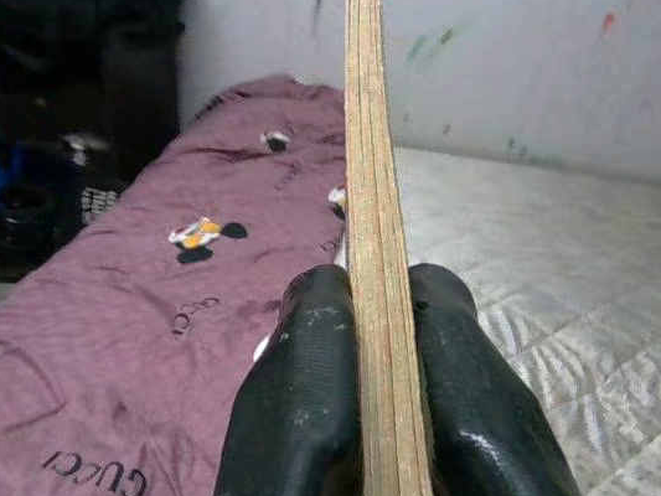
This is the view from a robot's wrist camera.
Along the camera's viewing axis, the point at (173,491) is 43.6 cm out.
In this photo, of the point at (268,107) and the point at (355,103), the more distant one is the point at (268,107).
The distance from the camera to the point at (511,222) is 105.4 cm.
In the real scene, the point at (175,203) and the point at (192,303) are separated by 30.8 cm, point to point.
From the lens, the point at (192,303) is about 70.2 cm away.
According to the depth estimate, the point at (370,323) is 7.8 cm from the camera.
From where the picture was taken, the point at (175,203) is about 94.8 cm away.
